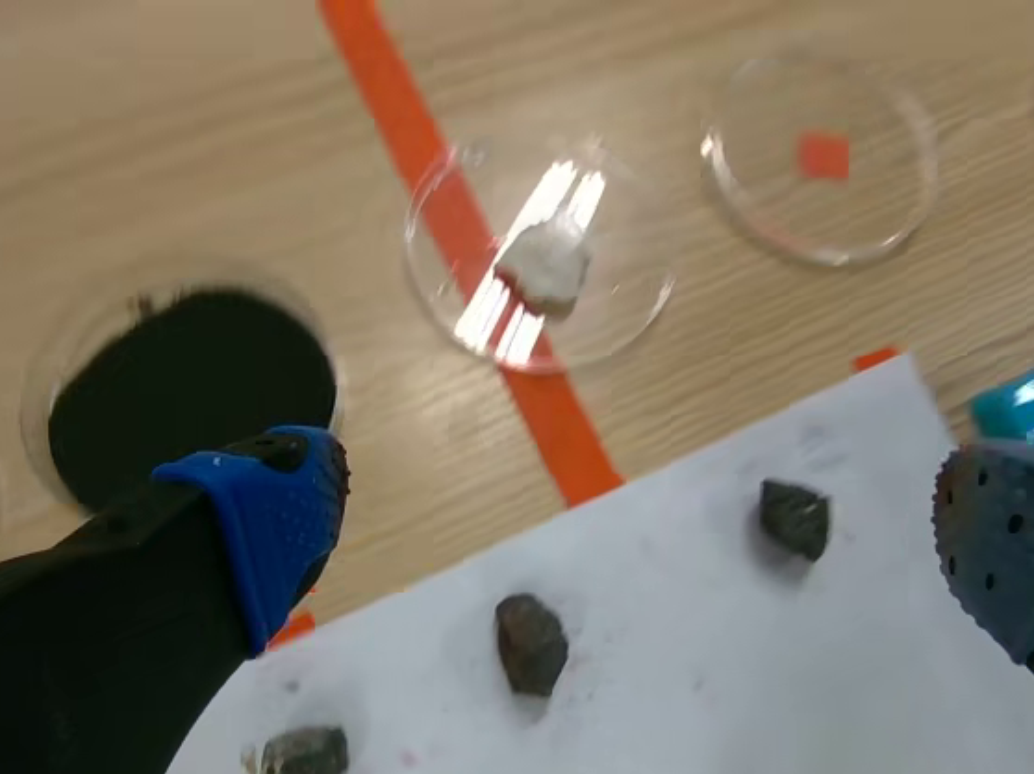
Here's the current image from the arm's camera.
true width of the dark stones at (530, 641):
1.9 cm
the dark stones at (530, 641) depth estimate:
19.7 cm
the white paper at (701, 743) distance from the dark stones at (530, 641):
6.3 cm
the dark stones at (530, 641) actual length:
2.9 cm
